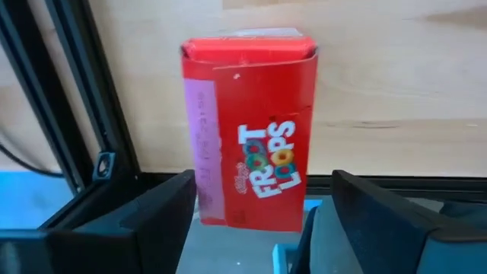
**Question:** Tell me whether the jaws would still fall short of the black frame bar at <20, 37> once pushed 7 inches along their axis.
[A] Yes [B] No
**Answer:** B

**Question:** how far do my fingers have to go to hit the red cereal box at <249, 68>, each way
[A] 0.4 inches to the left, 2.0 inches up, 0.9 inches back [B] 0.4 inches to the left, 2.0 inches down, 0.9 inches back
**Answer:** A

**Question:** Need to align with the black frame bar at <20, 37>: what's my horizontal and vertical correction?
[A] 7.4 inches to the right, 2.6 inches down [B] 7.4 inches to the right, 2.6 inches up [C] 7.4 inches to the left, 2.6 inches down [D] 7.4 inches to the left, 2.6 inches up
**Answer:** D

